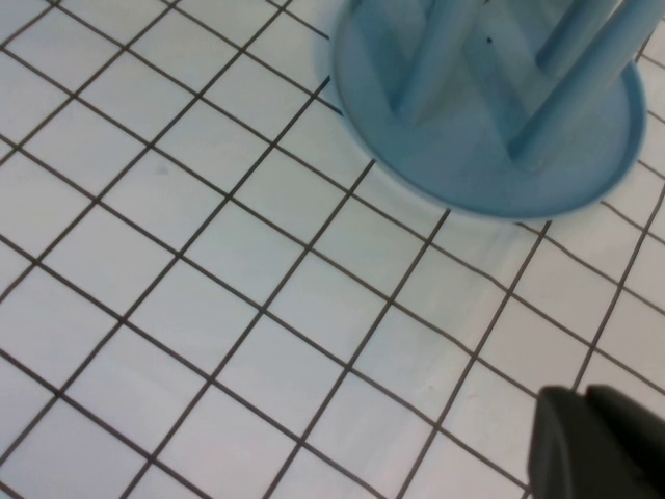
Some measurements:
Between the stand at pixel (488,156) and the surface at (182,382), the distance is 8.0 inches.
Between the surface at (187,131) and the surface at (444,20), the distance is 5.5 inches.
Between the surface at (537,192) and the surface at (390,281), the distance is 4.0 inches.
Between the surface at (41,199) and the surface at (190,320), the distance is 3.7 inches.
